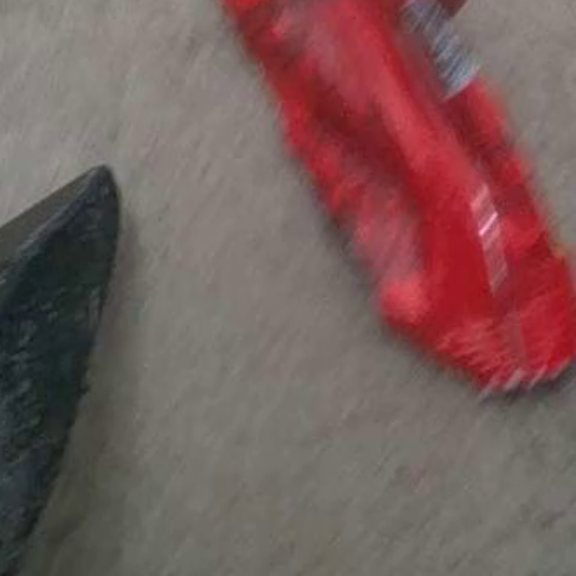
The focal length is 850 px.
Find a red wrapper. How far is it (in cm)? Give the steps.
Pixel: (401, 157)
Edge pixels: (309, 176), (493, 92)
Size in pixels = √((493 − 309)² + (176 − 92)²) = 202 px
True size ≈ 3.2 cm
Depth = focal length × true size / size in pixels = 850 × 3.2 / 202 = 13.5 cm
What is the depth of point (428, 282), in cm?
12.7
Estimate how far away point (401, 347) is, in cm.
12.8
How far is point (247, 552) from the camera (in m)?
0.113
